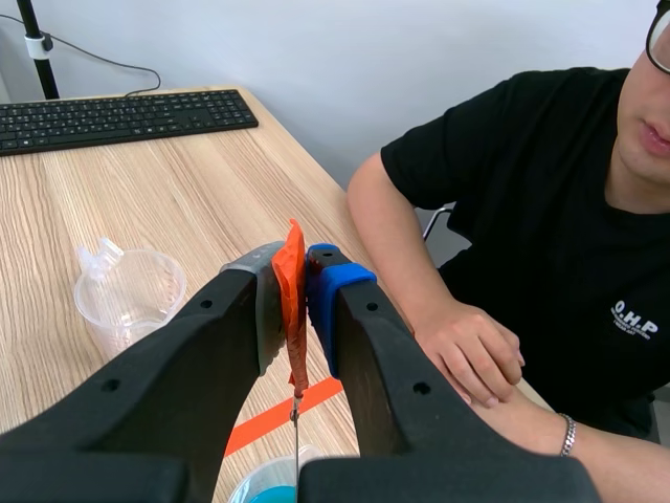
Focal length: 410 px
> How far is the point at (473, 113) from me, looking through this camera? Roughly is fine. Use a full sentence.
Relative to the camera, the point at (473, 113) sits at a depth of 0.55 metres.
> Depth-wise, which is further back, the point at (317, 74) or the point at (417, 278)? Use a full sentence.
Between the point at (317, 74) and the point at (417, 278), the greater distance from the camera belongs to the point at (317, 74).
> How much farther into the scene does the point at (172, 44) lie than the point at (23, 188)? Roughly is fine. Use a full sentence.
From the viewpoint, the point at (172, 44) is farther than the point at (23, 188) by approximately 0.28 metres.
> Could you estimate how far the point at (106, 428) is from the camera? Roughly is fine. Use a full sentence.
The z-distance from the camera to the point at (106, 428) is 0.05 metres.
